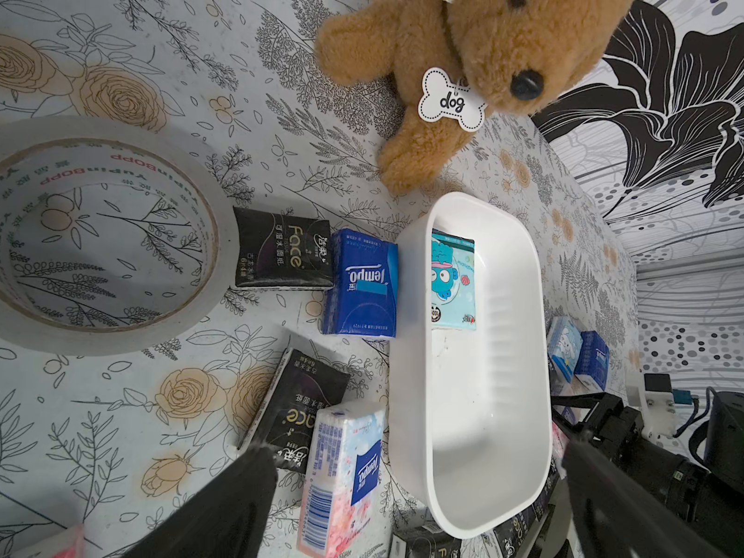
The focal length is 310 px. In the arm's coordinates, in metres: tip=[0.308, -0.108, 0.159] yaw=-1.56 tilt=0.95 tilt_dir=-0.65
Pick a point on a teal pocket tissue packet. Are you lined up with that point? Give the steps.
Teal pocket tissue packet: pixel (453, 281)
Spot straight below the gripper: (274, 409)
Offset right in the image ≈ 0.115 m
Offset up in the image ≈ 0.085 m
Image right, in the arm's axes = (cos(yaw), sin(yaw)) = (cos(-1.56), sin(-1.56)) = (0.011, -1.000)
Image up, in the arm's axes = (-sin(yaw), cos(yaw)) = (1.000, 0.011)
Move = offset right · image right + offset up · image up = 0.115 · (0.011, -1.000) + 0.085 · (1.000, 0.011) = (0.086, -0.114) m
Goal = tip + move = (0.308, -0.108) + (0.086, -0.114) = (0.394, -0.222) m
Length of the move = √(0.086² + (-0.114)²) = 0.143 m
Lined up (within 0.02 m)? 0.143 ≥ 0.02, so no
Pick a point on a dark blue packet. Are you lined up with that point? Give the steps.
Dark blue packet: pixel (361, 285)
Spot straight below the gripper: (274, 409)
Offset right in the image ≈ 0.052 m
Offset up in the image ≈ 0.077 m
Image right, in the arm's axes = (cos(yaw), sin(yaw)) = (cos(-1.56), sin(-1.56)) = (0.011, -1.000)
Image up, in the arm's axes = (-sin(yaw), cos(yaw)) = (1.000, 0.011)
Move = offset right · image right + offset up · image up = 0.052 · (0.011, -1.000) + 0.077 · (1.000, 0.011) = (0.078, -0.051) m
Goal = tip + move = (0.308, -0.108) + (0.078, -0.051) = (0.386, -0.159) m
Length of the move = √(0.078² + (-0.051)²) = 0.093 m
Lined up (within 0.02 m)? 0.093 ≥ 0.02, so no
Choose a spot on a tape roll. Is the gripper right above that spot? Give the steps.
Tape roll: pixel (87, 231)
Spot straight below the gripper: (274, 409)
Offset right in the image ≈ -0.097 m
Offset up in the image ≈ 0.089 m
Image right, in the arm's axes = (cos(yaw), sin(yaw)) = (cos(-1.56), sin(-1.56)) = (0.011, -1.000)
Image up, in the arm's axes = (-sin(yaw), cos(yaw)) = (1.000, 0.011)
Move = offset right · image right + offset up · image up = -0.097 · (0.011, -1.000) + 0.089 · (1.000, 0.011) = (0.088, 0.098) m
Goal = tip + move = (0.308, -0.108) + (0.088, 0.098) = (0.396, -0.010) m
Length of the move = √(0.088² + 0.098²) = 0.132 m
Lined up (within 0.02 m)? 0.132 ≥ 0.02, so no
